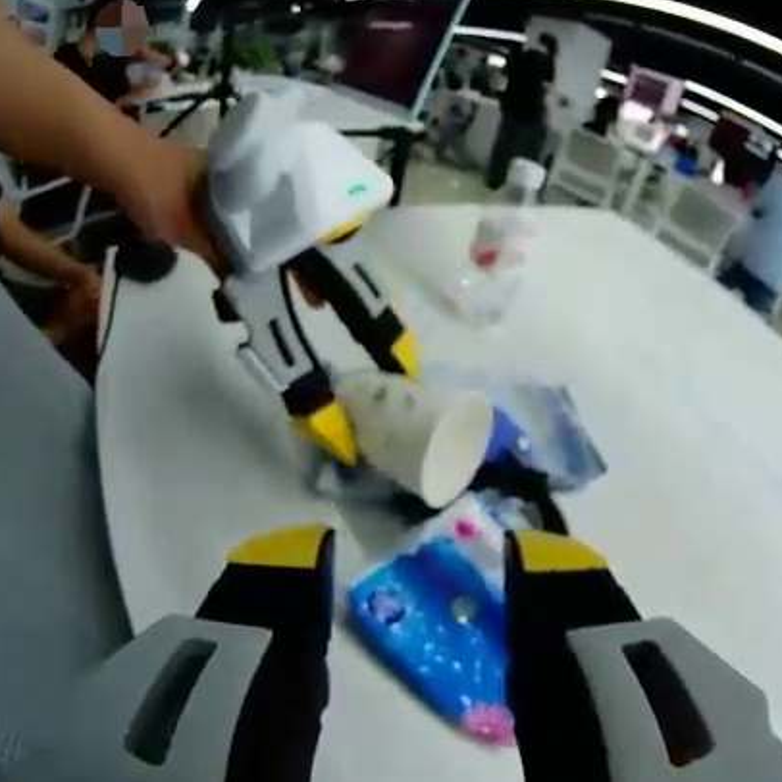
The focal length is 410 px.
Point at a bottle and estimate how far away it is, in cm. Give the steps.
Position in the image: (490, 286)
Endpoints: (476, 234), (527, 251)
Size in pixels = √((527 - 476)² + (251 - 234)²) = 54 px
Physical size ≈ 5.3 cm
Distance = focal length · physical size / size in pixels = 410 · 5.3 / 54 = 40.2 cm
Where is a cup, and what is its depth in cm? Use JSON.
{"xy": [420, 436], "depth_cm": 20.3}
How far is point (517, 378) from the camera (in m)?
0.383
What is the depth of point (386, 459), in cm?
21.7
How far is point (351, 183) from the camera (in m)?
0.156
